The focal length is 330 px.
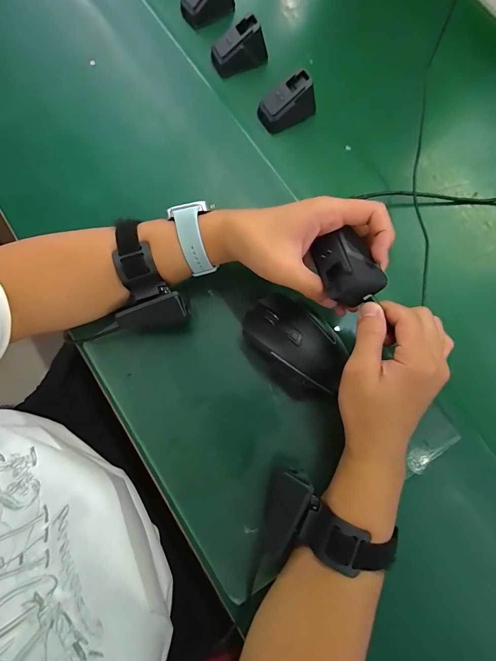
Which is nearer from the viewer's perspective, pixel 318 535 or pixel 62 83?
pixel 318 535

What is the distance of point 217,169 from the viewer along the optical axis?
17.12 inches

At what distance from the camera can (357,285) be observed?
269mm

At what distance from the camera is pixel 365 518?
25.8 cm

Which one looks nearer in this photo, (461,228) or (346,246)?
(346,246)

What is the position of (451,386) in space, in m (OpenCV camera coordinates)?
(0.233, 0.064, 0.383)

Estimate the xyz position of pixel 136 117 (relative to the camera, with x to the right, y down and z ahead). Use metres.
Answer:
(-0.142, -0.271, 0.424)

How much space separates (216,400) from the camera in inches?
30.39

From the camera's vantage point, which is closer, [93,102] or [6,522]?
[6,522]

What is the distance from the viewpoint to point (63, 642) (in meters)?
0.250

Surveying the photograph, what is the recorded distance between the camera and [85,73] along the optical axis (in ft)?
1.410

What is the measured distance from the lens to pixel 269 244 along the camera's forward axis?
0.908 feet

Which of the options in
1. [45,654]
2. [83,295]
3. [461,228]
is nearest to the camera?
[45,654]

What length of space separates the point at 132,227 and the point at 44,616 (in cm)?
32.3

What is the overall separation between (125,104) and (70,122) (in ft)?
0.237

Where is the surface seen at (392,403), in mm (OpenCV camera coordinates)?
(110, 56, 255)

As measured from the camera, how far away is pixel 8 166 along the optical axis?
1.320 feet

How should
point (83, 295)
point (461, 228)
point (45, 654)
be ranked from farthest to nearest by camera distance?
point (461, 228), point (83, 295), point (45, 654)

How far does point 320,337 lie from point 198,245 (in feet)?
0.471

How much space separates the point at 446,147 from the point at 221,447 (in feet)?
2.409

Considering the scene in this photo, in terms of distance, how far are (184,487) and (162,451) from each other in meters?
0.098

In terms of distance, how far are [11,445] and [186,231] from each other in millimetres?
232

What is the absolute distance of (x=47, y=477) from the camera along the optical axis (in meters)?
0.297
